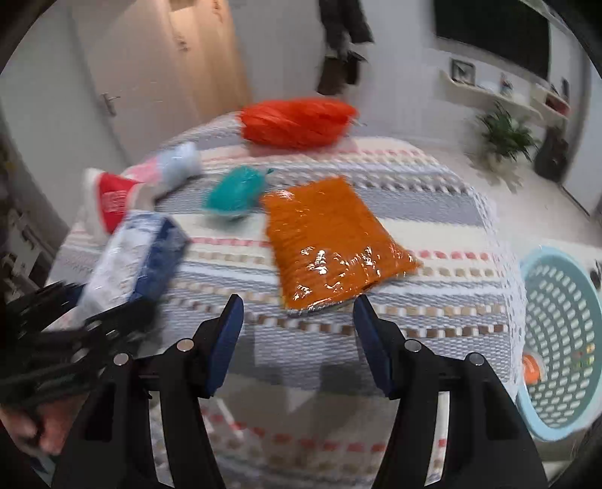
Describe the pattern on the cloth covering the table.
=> Woven-looking stripes
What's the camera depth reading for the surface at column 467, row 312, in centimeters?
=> 11.3cm
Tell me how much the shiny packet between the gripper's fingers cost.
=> I can't tell its price from a photo.
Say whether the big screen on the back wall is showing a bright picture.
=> No, it's dark.
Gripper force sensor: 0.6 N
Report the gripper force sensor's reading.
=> The gripper force sensor reads 0.6 N.
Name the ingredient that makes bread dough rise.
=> Yeast
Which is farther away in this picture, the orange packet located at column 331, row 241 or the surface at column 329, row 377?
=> the orange packet located at column 331, row 241
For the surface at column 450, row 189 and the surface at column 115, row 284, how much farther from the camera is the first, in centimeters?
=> 5.4cm
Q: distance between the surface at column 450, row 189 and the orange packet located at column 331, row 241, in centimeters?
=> 12.8cm
